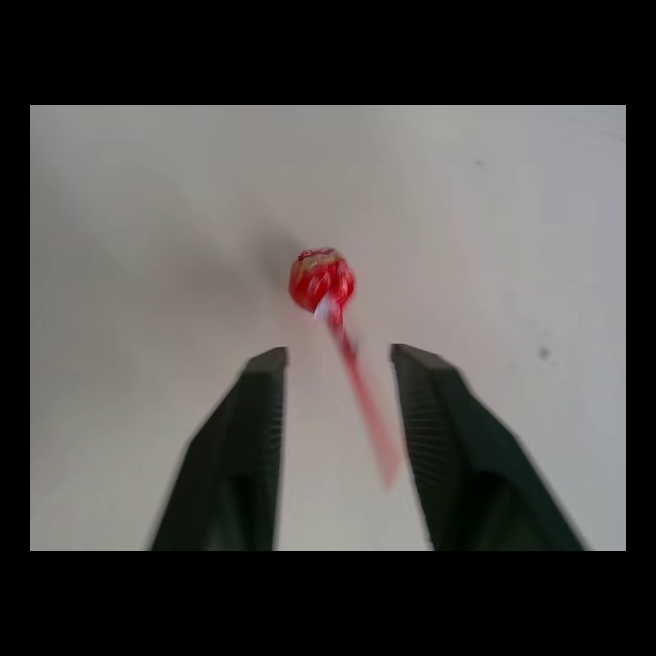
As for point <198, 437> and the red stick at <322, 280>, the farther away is the red stick at <322, 280>.
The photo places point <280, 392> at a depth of 84 millimetres.
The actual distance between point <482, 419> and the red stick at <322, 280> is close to 83 millimetres.
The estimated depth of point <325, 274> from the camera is 136 millimetres.
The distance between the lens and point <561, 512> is 59 millimetres.
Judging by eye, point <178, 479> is 65 millimetres from the camera.
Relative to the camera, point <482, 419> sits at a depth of 67 millimetres.
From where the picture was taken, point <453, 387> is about 73 millimetres away.
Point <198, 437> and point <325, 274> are 81 millimetres apart.
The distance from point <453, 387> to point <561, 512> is 26 millimetres.
